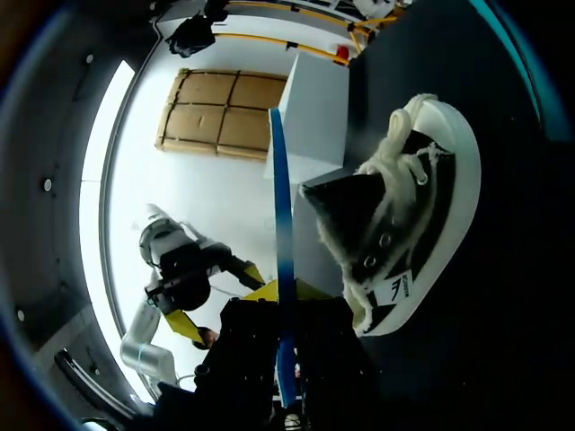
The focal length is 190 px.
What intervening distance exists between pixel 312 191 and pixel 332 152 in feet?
0.942

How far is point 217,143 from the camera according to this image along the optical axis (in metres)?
1.347

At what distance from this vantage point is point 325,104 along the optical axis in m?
0.368

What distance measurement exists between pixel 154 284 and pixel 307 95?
439mm

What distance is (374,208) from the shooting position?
0.117 m

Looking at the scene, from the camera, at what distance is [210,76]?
125.8 centimetres

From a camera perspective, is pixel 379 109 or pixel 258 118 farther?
pixel 258 118

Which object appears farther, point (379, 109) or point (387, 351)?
point (379, 109)

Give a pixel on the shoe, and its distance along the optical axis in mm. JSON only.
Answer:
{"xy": [403, 216], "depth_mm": 114}

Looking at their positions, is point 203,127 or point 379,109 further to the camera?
point 203,127

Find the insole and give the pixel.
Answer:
(280, 269)

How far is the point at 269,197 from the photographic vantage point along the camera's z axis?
1565mm

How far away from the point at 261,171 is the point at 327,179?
44.83 inches

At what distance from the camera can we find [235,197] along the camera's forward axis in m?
1.514

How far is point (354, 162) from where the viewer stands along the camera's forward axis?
33.7 cm

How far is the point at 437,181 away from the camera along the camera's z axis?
0.342 feet

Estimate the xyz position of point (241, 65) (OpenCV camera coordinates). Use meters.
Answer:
(-0.448, -1.386, 1.350)

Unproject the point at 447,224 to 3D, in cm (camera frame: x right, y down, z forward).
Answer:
(12.2, 0.9, 10.8)

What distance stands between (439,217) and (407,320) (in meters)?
0.119
